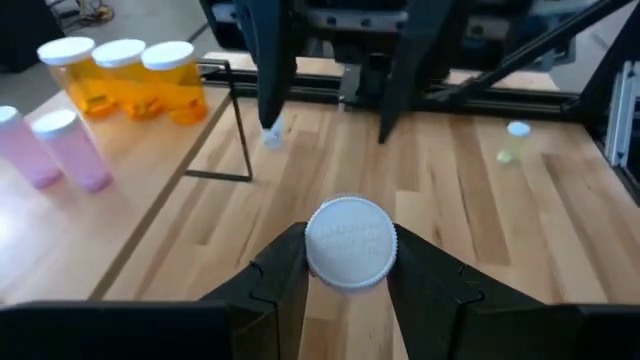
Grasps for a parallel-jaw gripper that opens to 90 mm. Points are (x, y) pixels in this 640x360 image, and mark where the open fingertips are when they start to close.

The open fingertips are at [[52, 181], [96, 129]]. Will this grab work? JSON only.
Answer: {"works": true}

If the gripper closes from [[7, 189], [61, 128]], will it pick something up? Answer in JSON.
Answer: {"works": false, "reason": "slips"}

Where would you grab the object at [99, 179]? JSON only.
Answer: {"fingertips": [[41, 169], [111, 138]]}

